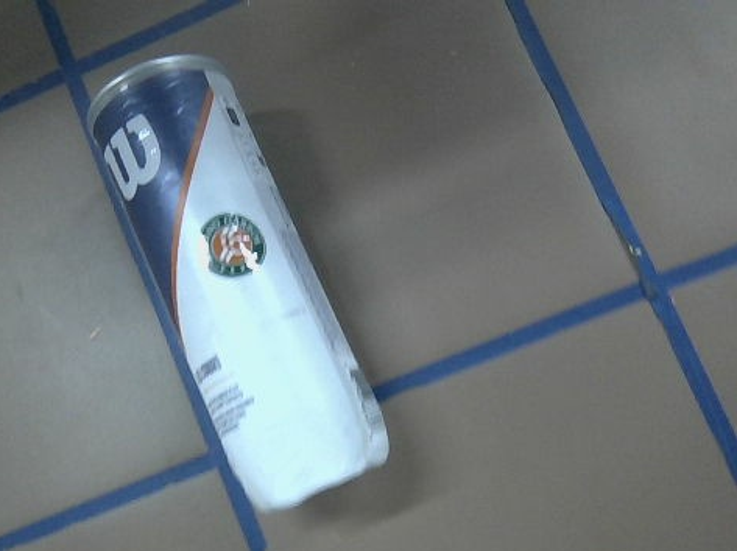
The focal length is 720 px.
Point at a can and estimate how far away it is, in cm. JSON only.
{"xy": [281, 382], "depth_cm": 31.0}
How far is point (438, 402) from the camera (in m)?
0.37
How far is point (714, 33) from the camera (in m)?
0.37
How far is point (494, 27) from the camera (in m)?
0.38
